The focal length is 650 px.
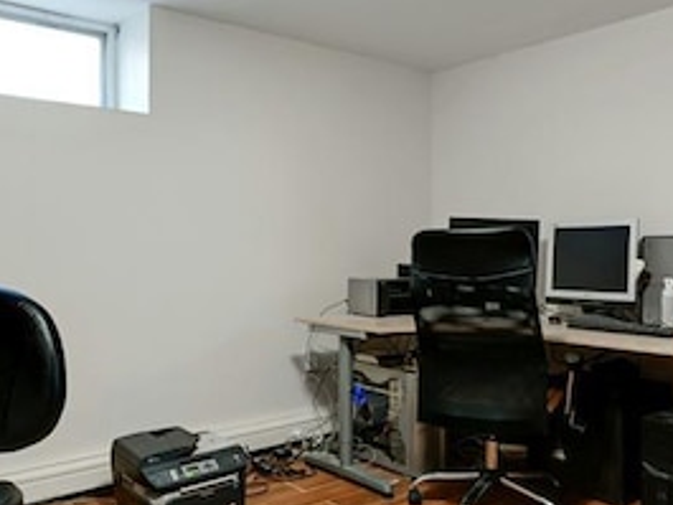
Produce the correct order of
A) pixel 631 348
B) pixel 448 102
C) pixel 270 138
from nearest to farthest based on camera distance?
pixel 631 348 → pixel 270 138 → pixel 448 102

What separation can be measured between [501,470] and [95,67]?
2.76 metres

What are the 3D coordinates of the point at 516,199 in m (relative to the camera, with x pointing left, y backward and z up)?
(-1.04, -3.73, 0.31)

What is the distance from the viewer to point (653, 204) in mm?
3115

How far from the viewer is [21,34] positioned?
10.1ft

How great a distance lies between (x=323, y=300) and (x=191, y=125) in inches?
47.5

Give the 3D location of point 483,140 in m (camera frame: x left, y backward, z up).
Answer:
(-0.90, -3.92, 0.68)

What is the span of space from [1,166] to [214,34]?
3.99 ft

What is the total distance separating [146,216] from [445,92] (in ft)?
6.95

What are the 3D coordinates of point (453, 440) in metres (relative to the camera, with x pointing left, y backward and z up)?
(-0.58, -3.20, -0.92)

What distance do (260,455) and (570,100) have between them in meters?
2.49

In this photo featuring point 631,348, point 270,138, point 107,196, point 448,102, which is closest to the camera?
point 631,348

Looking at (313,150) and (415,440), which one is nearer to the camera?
(415,440)

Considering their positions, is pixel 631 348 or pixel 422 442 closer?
pixel 631 348

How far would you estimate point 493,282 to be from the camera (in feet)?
7.91

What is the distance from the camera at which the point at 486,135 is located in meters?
3.90

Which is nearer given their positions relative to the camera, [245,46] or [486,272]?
[486,272]

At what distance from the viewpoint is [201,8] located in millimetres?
3086

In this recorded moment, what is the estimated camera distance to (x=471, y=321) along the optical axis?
8.12 feet

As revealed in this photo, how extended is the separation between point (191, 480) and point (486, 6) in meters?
2.46

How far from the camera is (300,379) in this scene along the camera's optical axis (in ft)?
11.8

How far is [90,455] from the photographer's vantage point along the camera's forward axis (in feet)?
9.42

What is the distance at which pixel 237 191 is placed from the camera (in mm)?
3354
